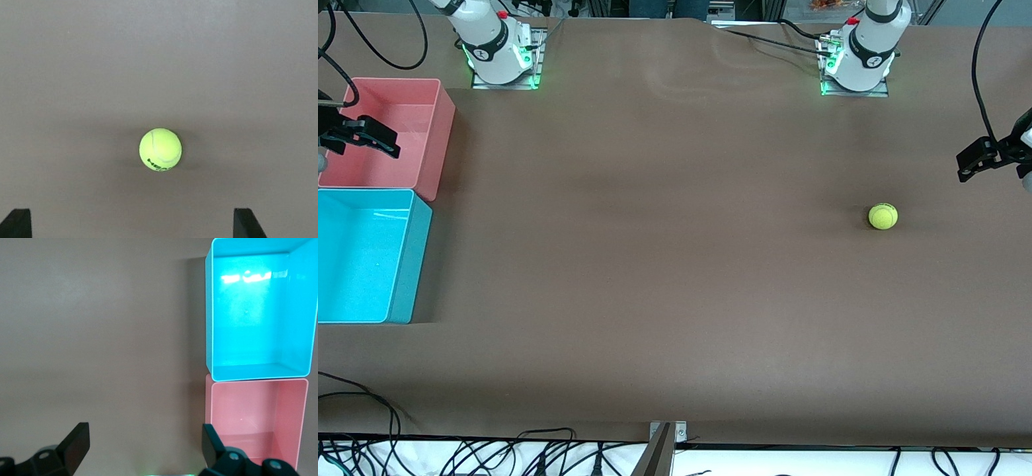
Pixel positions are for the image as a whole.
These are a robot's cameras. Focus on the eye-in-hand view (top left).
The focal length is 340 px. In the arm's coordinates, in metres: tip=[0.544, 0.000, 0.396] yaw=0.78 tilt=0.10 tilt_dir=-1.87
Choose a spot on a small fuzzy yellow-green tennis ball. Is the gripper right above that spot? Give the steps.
Small fuzzy yellow-green tennis ball: pixel (160, 150)
Spot straight below the gripper: (171, 90)
Error right in the image ≈ -0.014 m
Error up in the image ≈ -0.078 m
Image right, in the arm's axes = (cos(yaw), sin(yaw)) = (cos(0.78), sin(0.78)) = (0.711, 0.703)
Image up, in the arm's axes = (-sin(yaw), cos(yaw)) = (-0.703, 0.711)
Move = error right × image right + error up × image up = -0.014 × (0.711, 0.703) + (-0.078) × (-0.703, 0.711) = (0.045, -0.065) m
Target = tip + move = (0.544, 0.000) + (0.045, -0.065) = (0.589, -0.065) m
Distance to move = √(0.045² + (-0.065)²) = 0.079 m
Lined up (within 0.02 m)? 0.079 ≥ 0.02, so no
